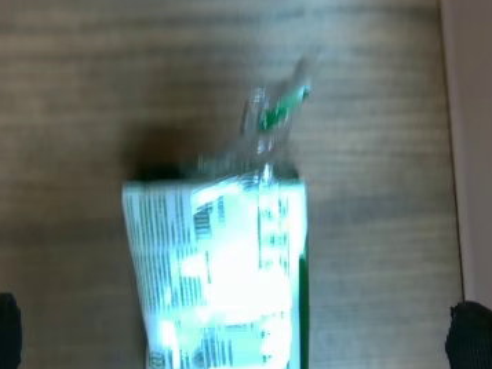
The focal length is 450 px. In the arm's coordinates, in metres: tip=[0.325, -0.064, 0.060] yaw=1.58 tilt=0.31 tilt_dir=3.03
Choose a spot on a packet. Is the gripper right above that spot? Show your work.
Packet: pixel (214, 211)
Spot straight below the gripper: (230, 247)
Offset right in the picture ~ -0.005 m
Offset up in the picture ~ 0.012 m
Picture right, in the arm's axes = (cos(yaw), sin(yaw)) = (cos(1.58), sin(1.58)) = (-0.009, 1.000)
Picture up, in the arm's axes = (-sin(yaw), cos(yaw)) = (-1.000, -0.009)
Move = offset right * picture right + offset up * picture up = -0.005 * (-0.009, 1.000) + 0.012 * (-1.000, -0.009) = (-0.012, -0.005) m
New position = tip + move = (0.325, -0.064) + (-0.012, -0.005) = (0.313, -0.069) m
Length of the move = sqrt((-0.012)**2 + (-0.005)**2) = 0.013 m
Lined up (within 0.02 m)? 0.013 < 0.02, so yes
